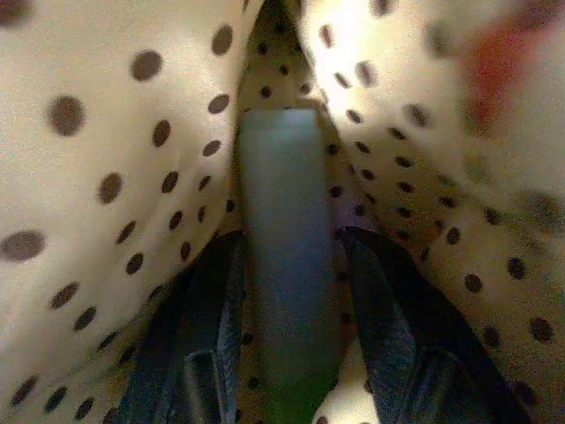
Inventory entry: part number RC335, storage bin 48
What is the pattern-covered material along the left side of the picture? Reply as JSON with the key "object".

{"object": "fabric"}

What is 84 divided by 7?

84 divided by 7 is 12.

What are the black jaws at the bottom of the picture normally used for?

They are normally used for gripping and holding objects.

depth check: point (286, 193) vs point (177, 298), which is farther
Reply in plain English.

point (286, 193)

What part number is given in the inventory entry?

The part number is RC335.

the depth at the point seen at (287, 256)? Roughly is fine. Reply in plain English.

About 0.09 metres.

Find the distance between point (250, 171) and the camera. Roughly is fine. Reply in plain English.

0.10 metres from the camera.

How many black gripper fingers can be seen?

Two gripper fingers

Find the distance between point (415, 275) and the camera. Roughly is fine. Reply in plain English.

0.08 metres from the camera.

